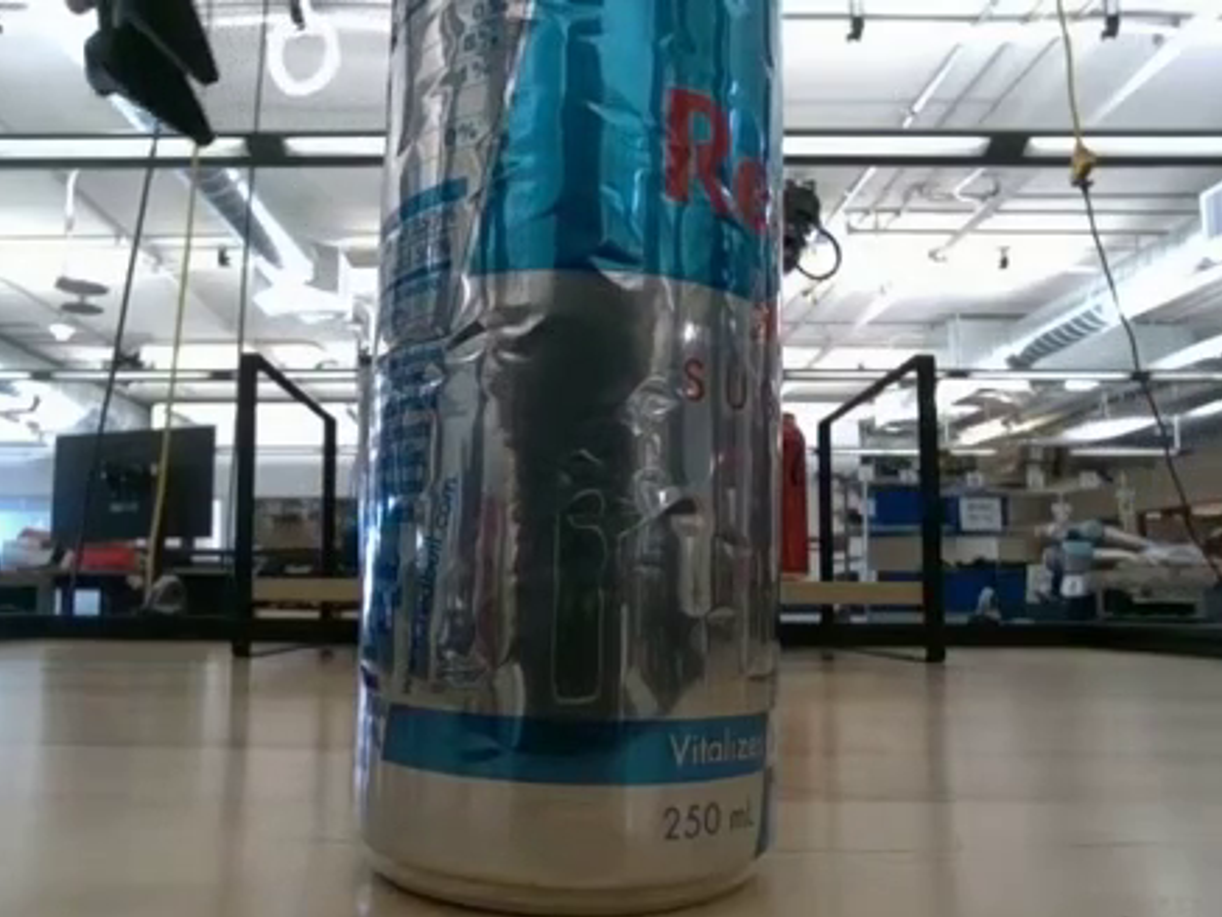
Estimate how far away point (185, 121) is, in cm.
54.9
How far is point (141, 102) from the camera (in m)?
0.550
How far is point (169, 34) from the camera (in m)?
0.477
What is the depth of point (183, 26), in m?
0.480
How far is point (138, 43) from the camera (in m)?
0.554
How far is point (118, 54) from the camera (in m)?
0.550
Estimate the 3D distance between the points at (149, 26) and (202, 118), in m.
0.080
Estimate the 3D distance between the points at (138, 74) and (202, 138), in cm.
5.3
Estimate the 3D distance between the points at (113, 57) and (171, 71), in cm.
3.4
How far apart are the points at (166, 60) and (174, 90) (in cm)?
2.2
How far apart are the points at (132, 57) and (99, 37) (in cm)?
2.2
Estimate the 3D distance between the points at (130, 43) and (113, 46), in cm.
1.0
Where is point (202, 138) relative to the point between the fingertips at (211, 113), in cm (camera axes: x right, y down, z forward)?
-1.5, 0.3, 2.8
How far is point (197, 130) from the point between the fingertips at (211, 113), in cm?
3.3
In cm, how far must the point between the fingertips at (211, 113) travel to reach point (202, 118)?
3.4
